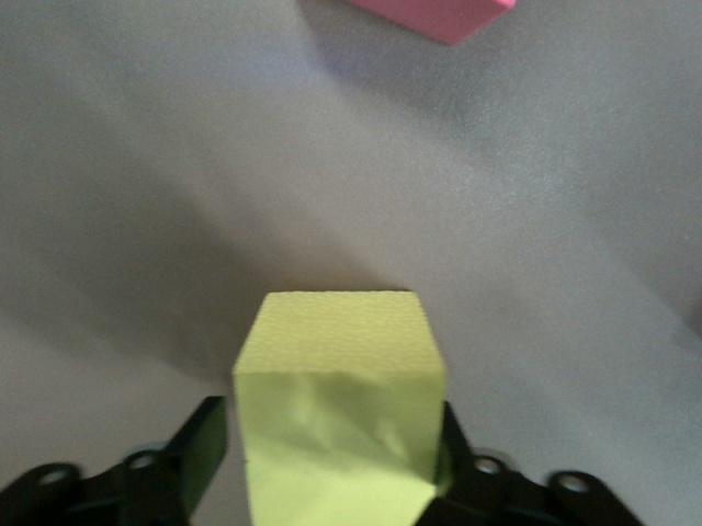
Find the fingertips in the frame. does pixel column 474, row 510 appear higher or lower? lower
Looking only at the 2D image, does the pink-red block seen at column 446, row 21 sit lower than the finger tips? no
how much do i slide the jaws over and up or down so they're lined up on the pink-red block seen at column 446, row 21 right: 3.6 centimetres, up: 13.5 centimetres
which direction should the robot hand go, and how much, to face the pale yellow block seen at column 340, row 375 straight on right: 0.7 centimetres, up: 3.8 centimetres
